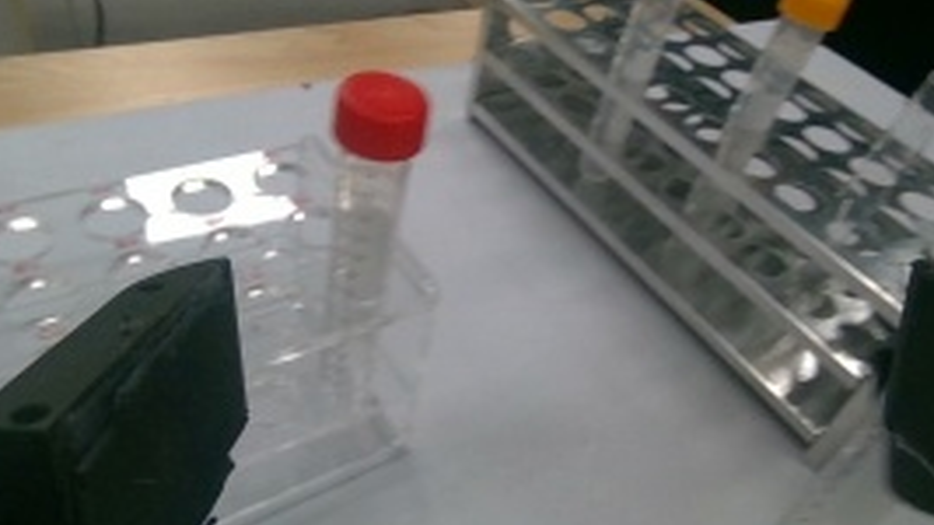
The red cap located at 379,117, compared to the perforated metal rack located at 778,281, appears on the left side in the image.
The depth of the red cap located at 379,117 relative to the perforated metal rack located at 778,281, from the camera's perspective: closer.
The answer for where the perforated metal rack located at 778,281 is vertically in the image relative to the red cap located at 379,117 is down.
